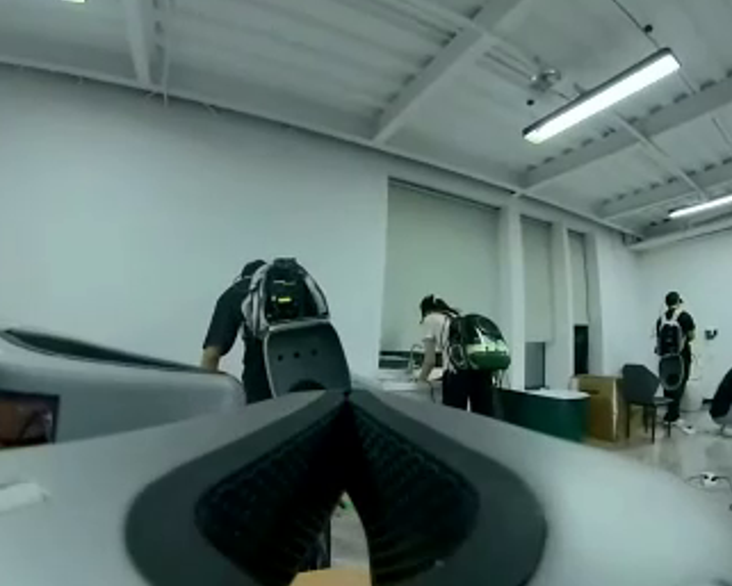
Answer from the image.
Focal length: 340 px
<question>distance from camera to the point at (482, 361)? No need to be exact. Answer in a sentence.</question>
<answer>It's roughly 2.1 meters from the lens.</answer>
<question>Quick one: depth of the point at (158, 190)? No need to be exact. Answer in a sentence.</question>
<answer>It's roughly 2.1 meters from the lens.</answer>
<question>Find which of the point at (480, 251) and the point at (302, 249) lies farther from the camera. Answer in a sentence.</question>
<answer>My answer is the point at (480, 251).</answer>
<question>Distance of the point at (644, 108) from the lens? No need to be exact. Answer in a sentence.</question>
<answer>The depth is 2.0 meters.</answer>
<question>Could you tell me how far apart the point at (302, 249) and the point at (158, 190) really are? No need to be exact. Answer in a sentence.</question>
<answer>That's roughly 1.1 meters.</answer>
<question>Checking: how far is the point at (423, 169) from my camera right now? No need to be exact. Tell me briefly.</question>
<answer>Looks like 3.1 meters.</answer>
